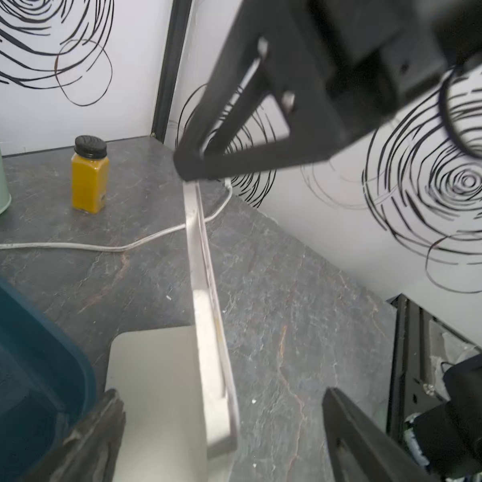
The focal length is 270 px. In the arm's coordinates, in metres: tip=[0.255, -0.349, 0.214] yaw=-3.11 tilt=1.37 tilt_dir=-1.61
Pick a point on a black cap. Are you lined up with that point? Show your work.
Black cap: pixel (89, 146)
Going straight down, the gripper lands at: (222, 396)
Gap right in the picture ≈ -0.163 m
Gap up in the picture ≈ 0.336 m
Picture right, in the arm's axes = (cos(yaw), sin(yaw)) = (cos(-3.11), sin(-3.11)) = (-1.000, -0.032)
Picture up, in the arm's axes = (-sin(yaw), cos(yaw)) = (0.032, -1.000)
Move = gap right × picture right + gap up × picture up = -0.163 × (-1.000, -0.032) + 0.336 × (0.032, -1.000) = (0.174, -0.331) m
Goal = tip + move = (0.255, -0.349) + (0.174, -0.331) = (0.429, -0.680) m
Distance to move = √(0.174² + (-0.331)²) = 0.374 m
Lined up (within 0.02 m)? 0.374 ≥ 0.02, so no
